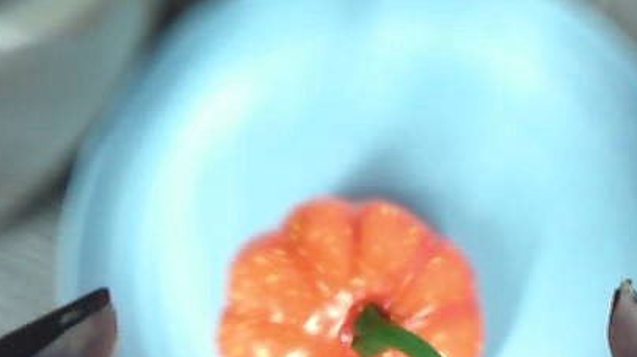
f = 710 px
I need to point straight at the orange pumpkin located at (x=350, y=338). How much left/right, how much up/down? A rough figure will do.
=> left by 0 centimetres, down by 4 centimetres
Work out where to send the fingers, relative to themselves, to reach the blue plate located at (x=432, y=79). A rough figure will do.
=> right by 2 centimetres, up by 1 centimetre, forward by 13 centimetres
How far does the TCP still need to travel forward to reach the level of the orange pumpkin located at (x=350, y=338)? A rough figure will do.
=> about 4 centimetres
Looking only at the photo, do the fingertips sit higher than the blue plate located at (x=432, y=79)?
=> no
